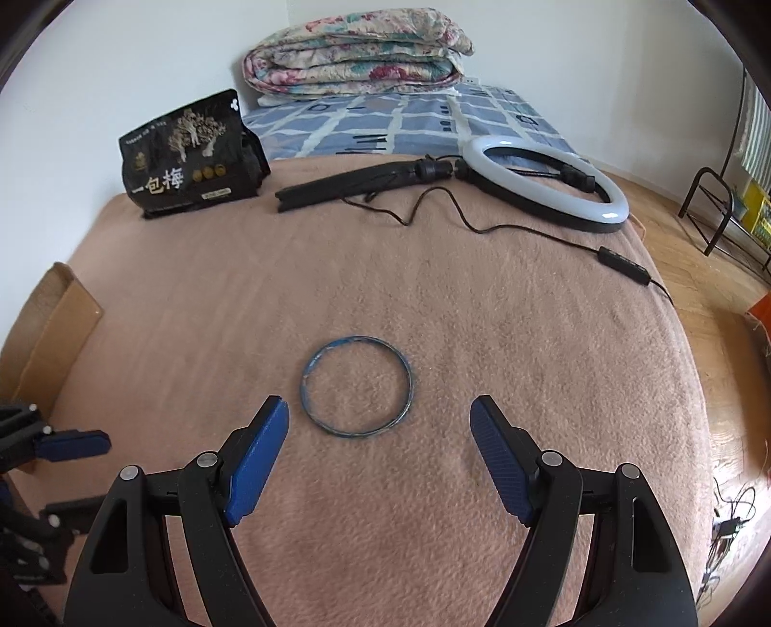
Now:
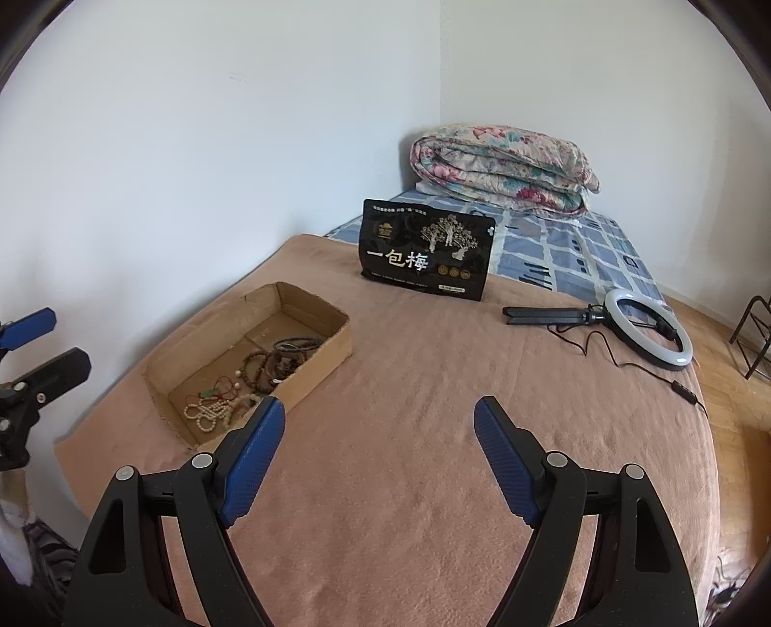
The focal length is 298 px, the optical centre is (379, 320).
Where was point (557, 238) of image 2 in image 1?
[418, 107]
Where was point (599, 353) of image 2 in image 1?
[438, 216]
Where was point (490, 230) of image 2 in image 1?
[234, 104]
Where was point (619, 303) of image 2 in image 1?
[491, 152]
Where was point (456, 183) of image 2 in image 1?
[297, 84]
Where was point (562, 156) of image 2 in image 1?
[415, 21]
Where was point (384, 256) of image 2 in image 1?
[145, 188]
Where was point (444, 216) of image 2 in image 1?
[181, 116]
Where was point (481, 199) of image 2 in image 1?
[329, 93]
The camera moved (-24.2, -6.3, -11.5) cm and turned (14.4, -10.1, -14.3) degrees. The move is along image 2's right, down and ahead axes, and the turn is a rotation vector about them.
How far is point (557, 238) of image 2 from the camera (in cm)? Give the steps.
In image 1: (418, 107)
Lens distortion: too large to triangulate
Estimated depth ~ 79.4 cm
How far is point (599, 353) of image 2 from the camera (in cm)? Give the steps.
In image 1: (438, 216)
Lens distortion: too large to triangulate
Estimated depth ~ 39.2 cm
